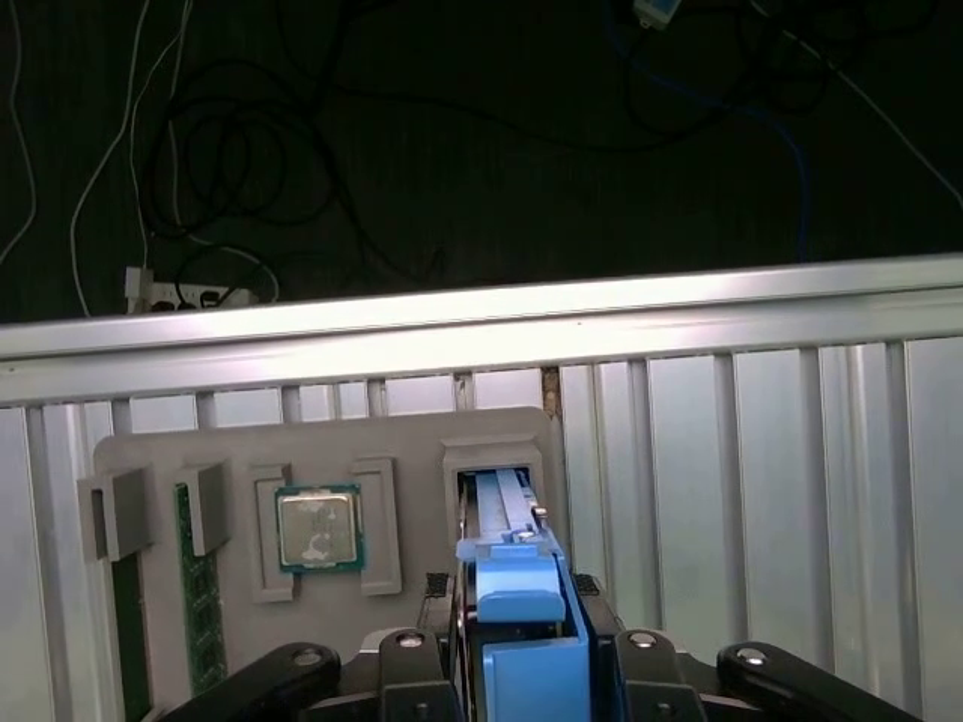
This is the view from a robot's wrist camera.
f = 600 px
Would a 53 mm slot accommodate the processor chip seen at <319, 530> widthwise?

Yep

